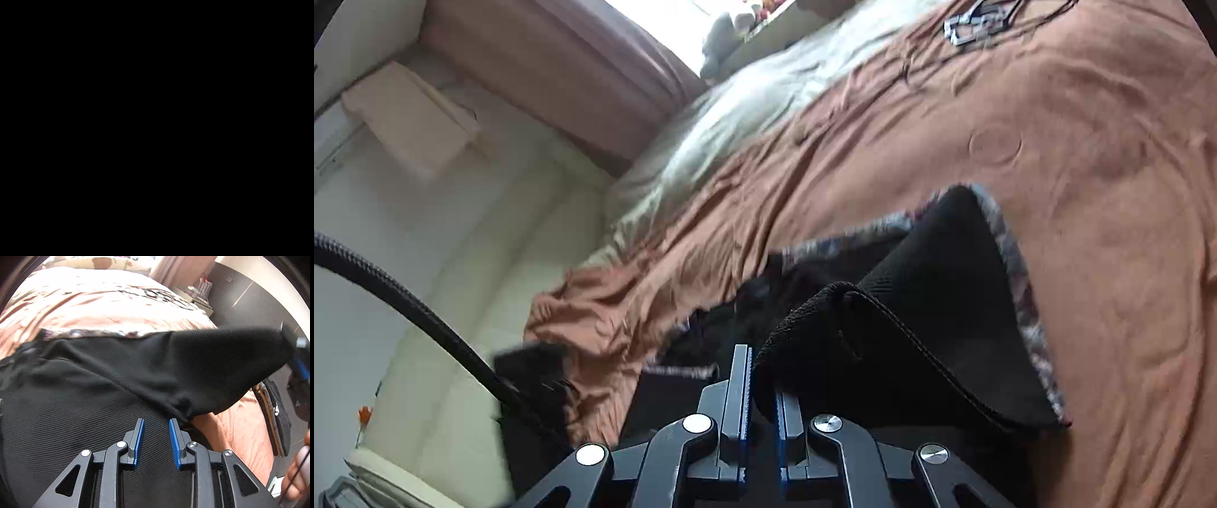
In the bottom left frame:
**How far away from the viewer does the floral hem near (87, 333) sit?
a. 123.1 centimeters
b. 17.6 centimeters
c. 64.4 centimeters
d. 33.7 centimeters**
b.

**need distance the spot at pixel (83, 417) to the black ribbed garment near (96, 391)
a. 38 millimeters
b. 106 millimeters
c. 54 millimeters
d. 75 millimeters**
a.

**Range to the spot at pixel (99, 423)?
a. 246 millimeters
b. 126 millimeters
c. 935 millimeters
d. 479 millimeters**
b.

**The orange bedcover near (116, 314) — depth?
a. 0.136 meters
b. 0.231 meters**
b.

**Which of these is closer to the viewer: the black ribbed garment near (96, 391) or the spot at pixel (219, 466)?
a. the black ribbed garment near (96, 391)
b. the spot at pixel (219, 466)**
b.

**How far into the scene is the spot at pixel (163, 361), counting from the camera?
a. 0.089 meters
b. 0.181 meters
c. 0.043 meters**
b.

